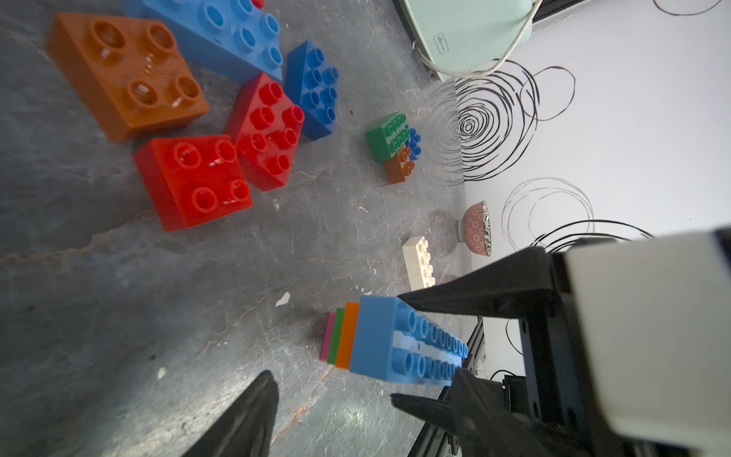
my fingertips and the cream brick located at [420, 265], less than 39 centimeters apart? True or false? true
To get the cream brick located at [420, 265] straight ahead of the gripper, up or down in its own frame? down
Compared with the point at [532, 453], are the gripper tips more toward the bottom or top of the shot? top
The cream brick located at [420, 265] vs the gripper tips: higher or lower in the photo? higher
